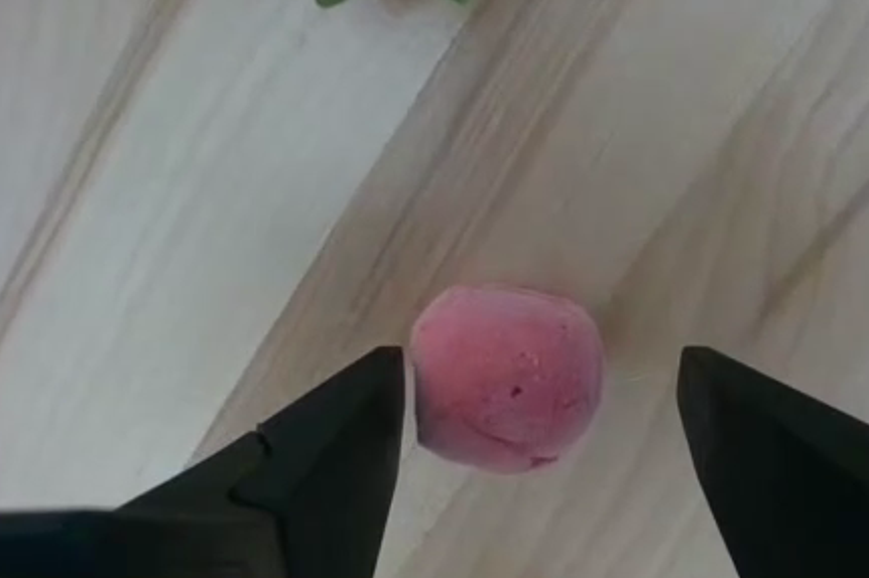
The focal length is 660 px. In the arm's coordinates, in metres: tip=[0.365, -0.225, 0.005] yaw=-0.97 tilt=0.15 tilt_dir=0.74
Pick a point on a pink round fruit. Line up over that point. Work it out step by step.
Pink round fruit: at (507, 379)
Where the gripper would land: (547, 382)
Gap right in the image ≈ -0.007 m
Gap up in the image ≈ 0.004 m
Image right, in the arm's axes = (cos(yaw), sin(yaw)) = (cos(-0.97), sin(-0.97)) = (0.565, -0.825)
Image up, in the arm's axes = (-sin(yaw), cos(yaw)) = (0.825, 0.565)
Move = gap right × image right + gap up × image up = -0.007 × (0.565, -0.825) + 0.004 × (0.825, 0.565) = (-0.001, 0.008) m
New position = tip + move = (0.365, -0.225) + (-0.001, 0.008) = (0.364, -0.217) m
Length of the move = √((-0.001)² + 0.008²) = 0.008 m
Lined up already (within 0.02 m)? 0.008 < 0.02, so yes
